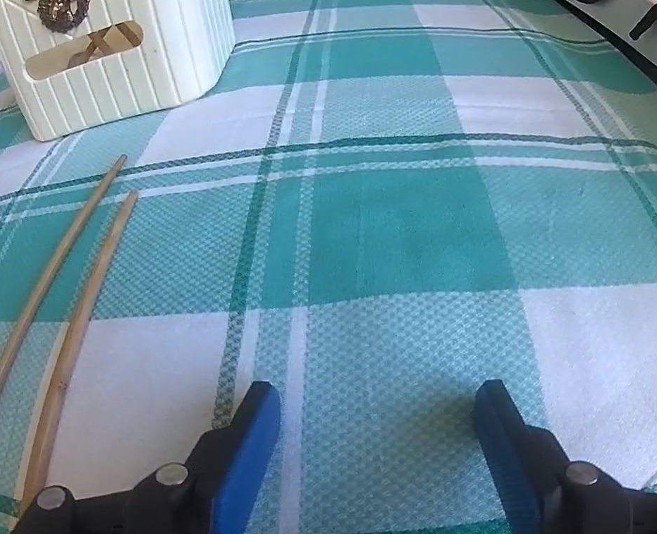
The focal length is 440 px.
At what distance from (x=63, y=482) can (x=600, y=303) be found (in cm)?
19.6

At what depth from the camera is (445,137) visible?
0.672 ft

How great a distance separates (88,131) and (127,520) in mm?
280

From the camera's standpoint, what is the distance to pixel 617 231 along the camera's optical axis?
0.153 metres

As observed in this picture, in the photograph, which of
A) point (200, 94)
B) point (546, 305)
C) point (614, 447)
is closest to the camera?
point (614, 447)

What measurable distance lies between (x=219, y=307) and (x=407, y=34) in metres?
0.267

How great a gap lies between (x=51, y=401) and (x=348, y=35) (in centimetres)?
31.7

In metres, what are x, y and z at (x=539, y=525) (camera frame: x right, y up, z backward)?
(0.036, -0.046, -0.059)

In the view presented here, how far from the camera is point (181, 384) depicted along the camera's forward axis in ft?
0.438

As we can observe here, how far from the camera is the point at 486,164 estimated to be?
0.187 meters

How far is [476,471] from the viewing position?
10.4 centimetres

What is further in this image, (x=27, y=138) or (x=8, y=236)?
(x=27, y=138)

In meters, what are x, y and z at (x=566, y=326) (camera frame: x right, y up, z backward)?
(0.079, -0.020, -0.128)

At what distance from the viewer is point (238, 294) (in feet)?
0.508

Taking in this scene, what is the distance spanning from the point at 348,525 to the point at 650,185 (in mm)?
202

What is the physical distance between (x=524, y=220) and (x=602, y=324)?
5.5 cm

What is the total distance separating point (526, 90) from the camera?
9.22 inches

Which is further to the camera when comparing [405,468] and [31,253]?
[31,253]

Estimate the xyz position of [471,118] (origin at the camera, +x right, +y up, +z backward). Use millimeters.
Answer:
(75, 80, -215)

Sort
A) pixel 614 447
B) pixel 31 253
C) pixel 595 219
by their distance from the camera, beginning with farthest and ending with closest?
pixel 31 253
pixel 595 219
pixel 614 447

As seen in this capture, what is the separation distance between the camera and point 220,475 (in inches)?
2.97

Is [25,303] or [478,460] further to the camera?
[25,303]

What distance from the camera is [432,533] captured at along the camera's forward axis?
95mm
